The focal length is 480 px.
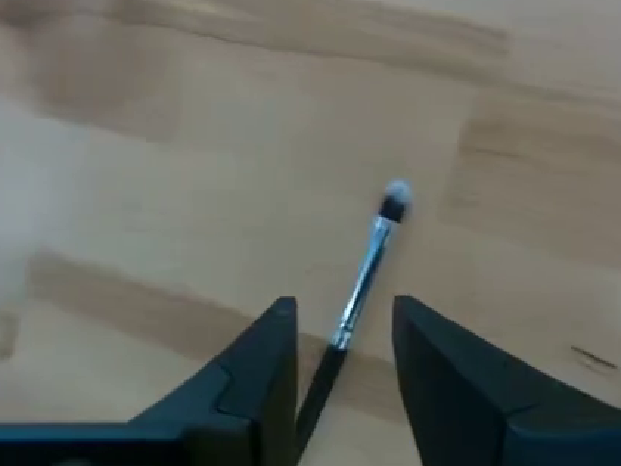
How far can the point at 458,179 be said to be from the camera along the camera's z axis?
0.14 metres

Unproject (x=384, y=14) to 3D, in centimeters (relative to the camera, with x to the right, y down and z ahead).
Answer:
(2.1, -6.3, 13.8)

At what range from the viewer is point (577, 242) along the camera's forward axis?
5.19 inches

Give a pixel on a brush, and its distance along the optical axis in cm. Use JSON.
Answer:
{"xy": [366, 273], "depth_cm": 14.3}

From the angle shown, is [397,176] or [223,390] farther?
[397,176]

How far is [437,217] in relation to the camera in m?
0.14

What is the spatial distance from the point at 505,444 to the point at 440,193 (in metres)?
0.09

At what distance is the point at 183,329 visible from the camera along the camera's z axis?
0.515ft

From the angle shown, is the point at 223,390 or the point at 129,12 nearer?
the point at 223,390

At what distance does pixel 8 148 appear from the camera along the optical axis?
16.6 cm

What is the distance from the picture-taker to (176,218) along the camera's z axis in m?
0.15

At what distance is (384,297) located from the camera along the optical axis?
0.470 ft

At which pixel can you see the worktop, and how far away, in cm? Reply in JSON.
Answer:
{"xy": [134, 154], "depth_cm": 15.6}

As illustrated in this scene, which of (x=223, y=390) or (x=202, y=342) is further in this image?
(x=202, y=342)

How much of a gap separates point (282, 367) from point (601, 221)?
0.10 metres

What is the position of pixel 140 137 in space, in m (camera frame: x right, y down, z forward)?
(-0.055, -0.031, 0.156)

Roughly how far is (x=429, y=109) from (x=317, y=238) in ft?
0.16

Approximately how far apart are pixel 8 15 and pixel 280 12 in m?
0.10

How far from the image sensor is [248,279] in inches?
5.96
